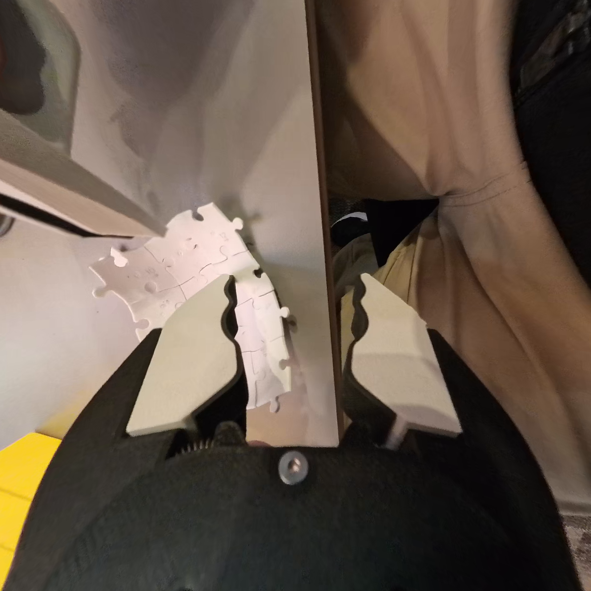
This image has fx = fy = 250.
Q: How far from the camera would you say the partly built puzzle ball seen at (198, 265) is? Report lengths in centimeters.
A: 14.0 cm
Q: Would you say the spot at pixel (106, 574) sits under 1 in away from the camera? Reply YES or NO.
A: NO
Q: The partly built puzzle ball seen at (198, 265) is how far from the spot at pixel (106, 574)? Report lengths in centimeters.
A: 12.1 cm
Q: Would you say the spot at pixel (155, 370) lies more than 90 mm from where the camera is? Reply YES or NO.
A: NO
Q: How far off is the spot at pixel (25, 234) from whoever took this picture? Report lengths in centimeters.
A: 16.9 cm
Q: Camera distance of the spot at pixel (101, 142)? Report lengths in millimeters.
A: 134 mm
